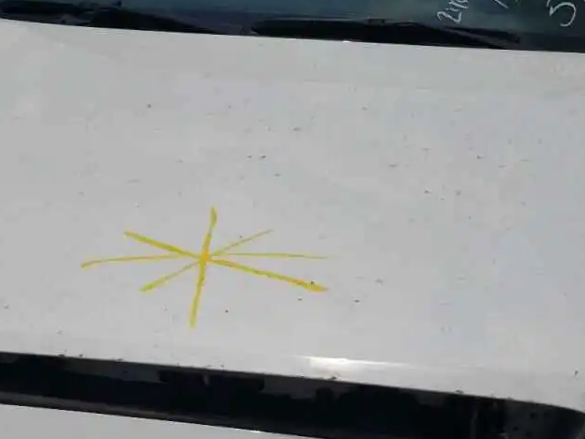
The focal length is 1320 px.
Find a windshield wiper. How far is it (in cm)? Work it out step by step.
Location: (383, 32)
Edge pixels: (249, 27), (520, 39)
Size in pixels = √((520 - 249)² + (39 - 27)²) = 271 px
True size ≈ 46.4 cm
Distance = focal length · true size / size in pixels = 1320 · 46.4 / 271 = 226.0 cm
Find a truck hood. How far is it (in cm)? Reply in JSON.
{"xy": [292, 226], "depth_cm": 173.6}
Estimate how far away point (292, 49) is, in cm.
221.4
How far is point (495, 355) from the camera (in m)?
1.526
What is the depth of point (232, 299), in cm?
159.6
